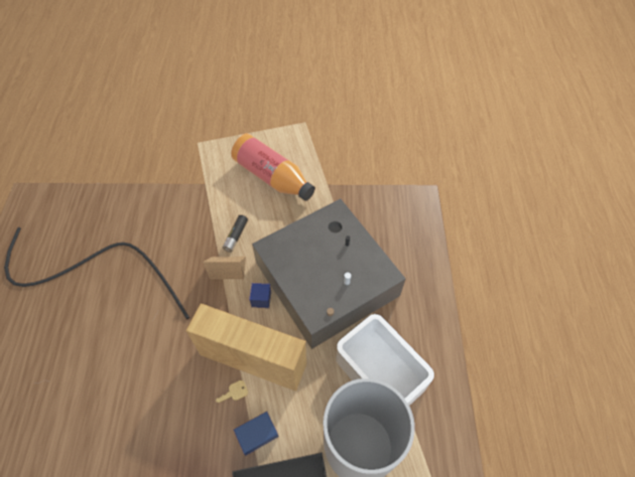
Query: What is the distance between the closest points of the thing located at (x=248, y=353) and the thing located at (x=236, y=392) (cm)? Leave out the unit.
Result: 1.3
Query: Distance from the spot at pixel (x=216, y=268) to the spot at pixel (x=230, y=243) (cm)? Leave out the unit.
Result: 5.8
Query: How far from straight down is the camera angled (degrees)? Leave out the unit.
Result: 32
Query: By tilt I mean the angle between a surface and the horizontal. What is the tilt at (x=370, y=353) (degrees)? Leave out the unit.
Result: 0
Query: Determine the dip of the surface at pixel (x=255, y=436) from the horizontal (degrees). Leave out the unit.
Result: 0
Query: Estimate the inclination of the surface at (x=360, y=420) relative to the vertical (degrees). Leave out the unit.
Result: 90
